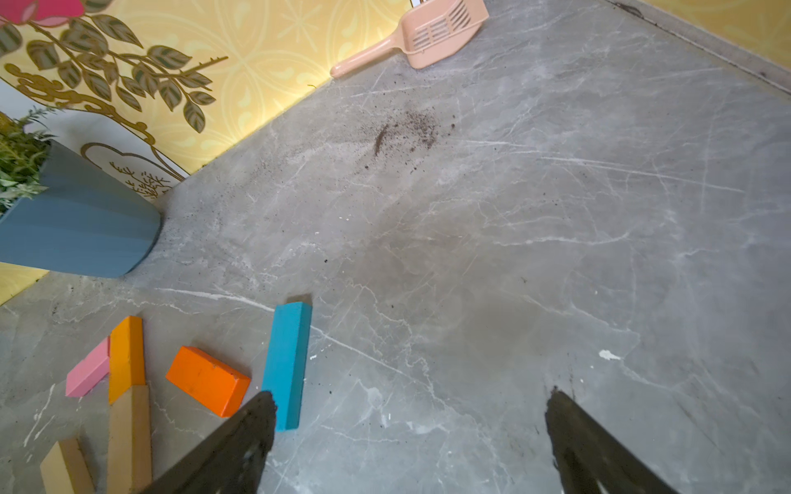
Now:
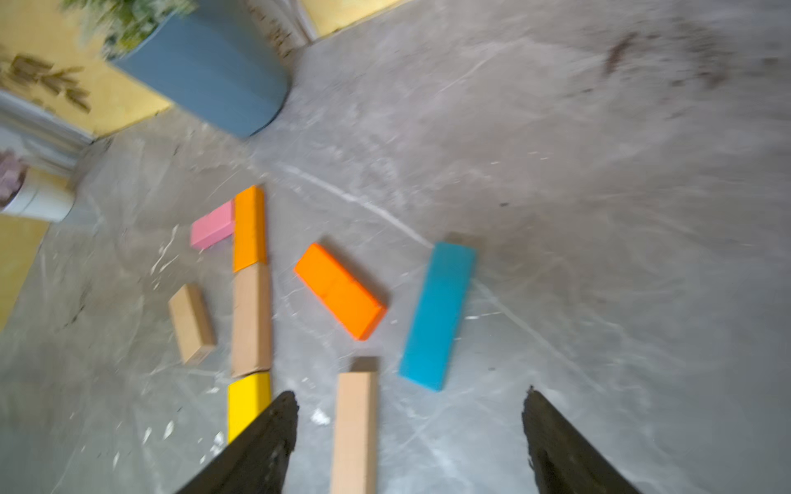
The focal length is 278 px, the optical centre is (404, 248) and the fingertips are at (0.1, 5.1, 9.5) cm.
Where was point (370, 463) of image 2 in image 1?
out of view
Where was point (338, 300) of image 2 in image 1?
[203, 389]
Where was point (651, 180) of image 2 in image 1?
[408, 213]
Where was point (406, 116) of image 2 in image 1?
[255, 218]
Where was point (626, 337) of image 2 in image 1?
[409, 326]
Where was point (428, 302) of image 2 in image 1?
[273, 358]
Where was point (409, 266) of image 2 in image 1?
[265, 334]
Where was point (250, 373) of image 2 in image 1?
out of view
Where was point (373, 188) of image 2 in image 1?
[234, 281]
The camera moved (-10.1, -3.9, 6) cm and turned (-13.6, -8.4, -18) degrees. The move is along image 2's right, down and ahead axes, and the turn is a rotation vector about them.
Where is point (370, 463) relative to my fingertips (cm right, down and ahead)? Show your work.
Match in image 1: out of view, so can't triangulate
Estimated depth ≈ 17.7 cm
Right of the camera ≈ -2.2 cm
Down from the camera ≈ 12.8 cm
Offset = (right, down, depth) − fingertips = (-2.2, 12.8, 17.7) − (0.1, 5.1, 9.5) = (-2.3, 7.7, 8.2) cm
Between the fingers? no
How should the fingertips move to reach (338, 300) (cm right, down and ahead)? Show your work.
Match in image 1: (203, 389)
Lens distortion: small
Without the rotation = (203, 389) rotated by (13.6, 8.4, 18) degrees = (250, 255)
Parallax in x = 250 − 338 = -88 px
Pixels from centre = 250 − 404 = -154 px
Depth = (focal length × move right − pixels from centre × move ahead) ÷ parallax = (278 × (-10.1) − (-154) × 6) ÷ (-88) = (-2807.8 − (-924)) ÷ (-88) = -1883.8 ÷ (-88) = 21.4 cm
Right of the camera ≈ -5.1 cm
Down from the camera ≈ 3.7 cm
Offset = (right, down, depth) − fingertips = (-5.1, 3.7, 21.4) − (0.1, 5.1, 9.5) = (-5.2, -1.4, 11.9) cm
Between the fingers? no
